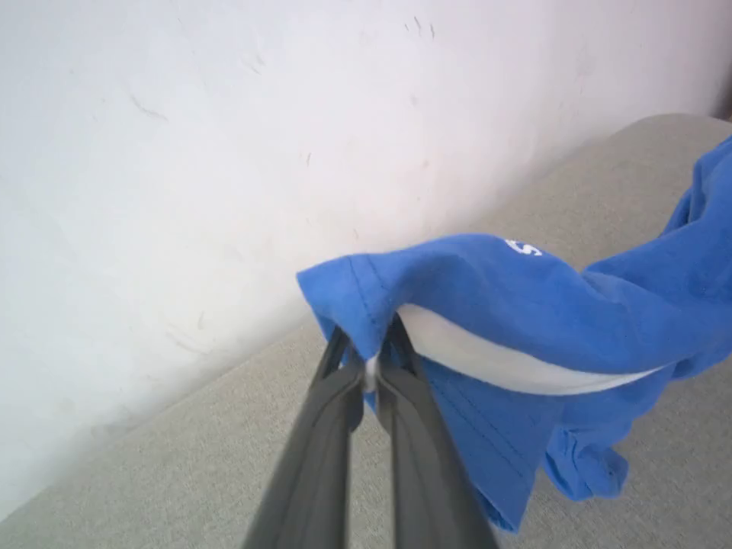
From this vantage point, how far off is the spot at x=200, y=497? 30.5 cm
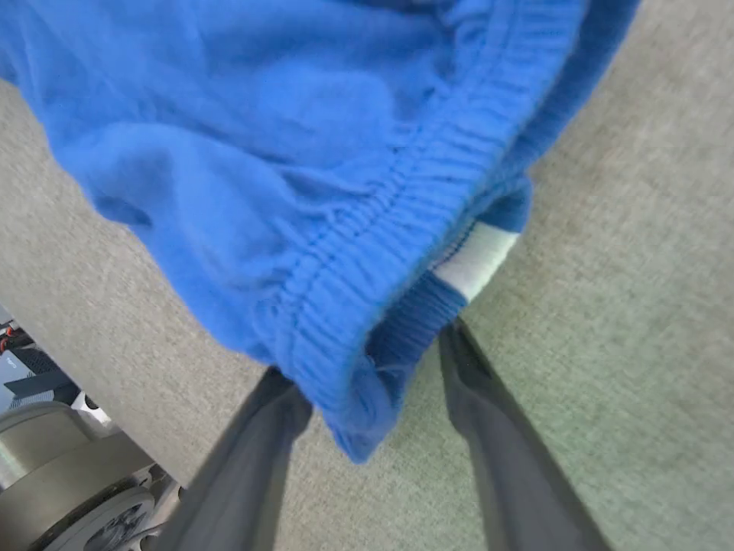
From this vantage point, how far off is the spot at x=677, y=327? 10.1 cm
